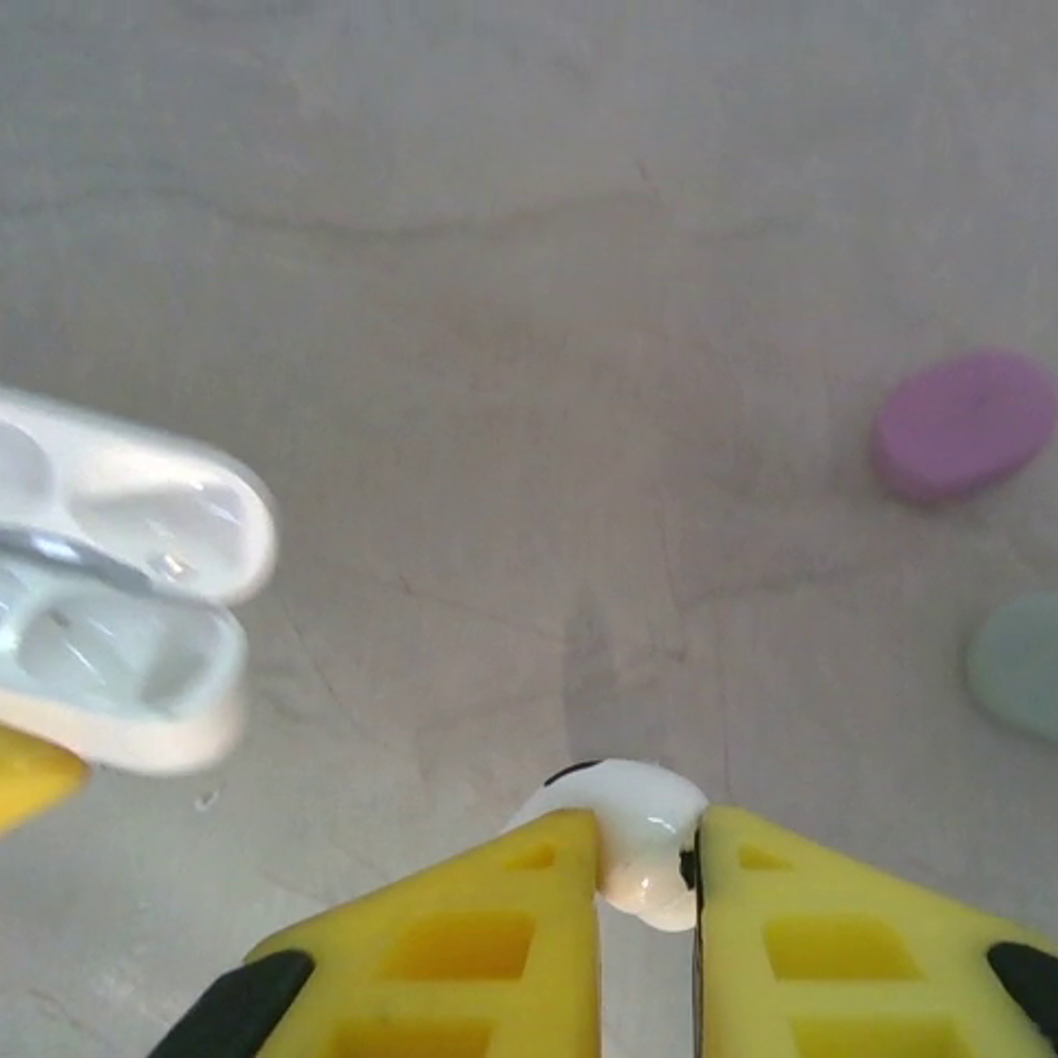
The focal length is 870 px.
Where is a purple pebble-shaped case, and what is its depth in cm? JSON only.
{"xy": [962, 424], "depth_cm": 27.4}
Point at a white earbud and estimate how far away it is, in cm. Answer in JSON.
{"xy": [649, 827], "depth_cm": 9.3}
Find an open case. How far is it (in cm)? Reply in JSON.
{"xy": [93, 618], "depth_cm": 12.3}
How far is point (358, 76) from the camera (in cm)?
38.5
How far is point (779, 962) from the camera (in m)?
0.07
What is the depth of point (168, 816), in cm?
27.7
